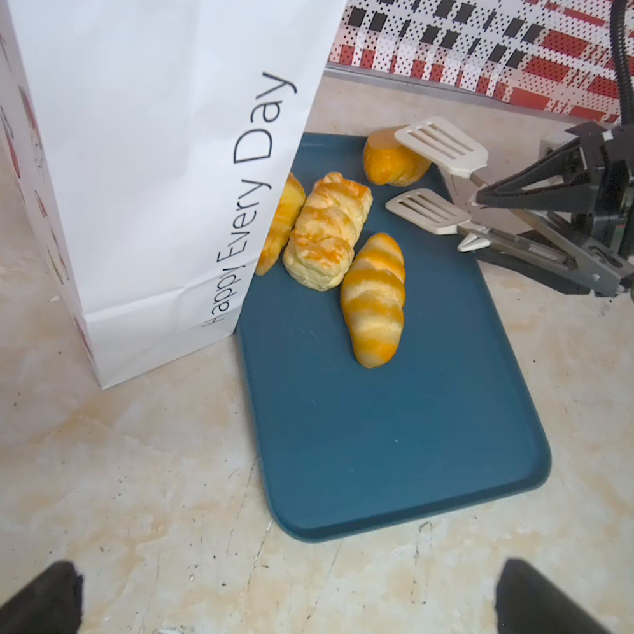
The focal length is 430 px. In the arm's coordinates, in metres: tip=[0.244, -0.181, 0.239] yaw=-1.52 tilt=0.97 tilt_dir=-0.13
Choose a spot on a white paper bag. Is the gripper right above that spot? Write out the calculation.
White paper bag: at (149, 72)
Where the gripper would land: (198, 585)
Gap right in the picture ~ -0.047 m
Gap up in the picture ~ 0.137 m
Picture right, in the arm's axes = (cos(yaw), sin(yaw)) = (cos(-1.52), sin(-1.52)) = (0.051, -0.999)
Picture up, in the arm's axes = (-sin(yaw), cos(yaw)) = (0.999, 0.051)
Move = gap right * picture right + gap up * picture up = -0.047 * (0.051, -0.999) + 0.137 * (0.999, 0.051) = (0.134, 0.054) m
Goal = tip + move = (0.244, -0.181) + (0.134, 0.054) = (0.378, -0.127) m
Distance to move = sqrt(0.134**2 + 0.054**2) = 0.144 m
Lined up (within 0.02 m)? 0.144 >= 0.02, so no
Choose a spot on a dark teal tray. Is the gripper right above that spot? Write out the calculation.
Dark teal tray: at (412, 438)
Where the gripper would land: (198, 585)
Gap right in the picture ~ 0.172 m
Gap up in the picture ~ 0.103 m
Picture right, in the arm's axes = (cos(yaw), sin(yaw)) = (cos(-1.52), sin(-1.52)) = (0.051, -0.999)
Picture up, in the arm's axes = (-sin(yaw), cos(yaw)) = (0.999, 0.051)
Move = gap right * picture right + gap up * picture up = 0.172 * (0.051, -0.999) + 0.103 * (0.999, 0.051) = (0.112, -0.167) m
Goal = tip + move = (0.244, -0.181) + (0.112, -0.167) = (0.356, -0.348) m
Distance to move = sqrt(0.112**2 + (-0.167)**2) = 0.201 m
Lined up (within 0.02 m)? 0.201 >= 0.02, so no
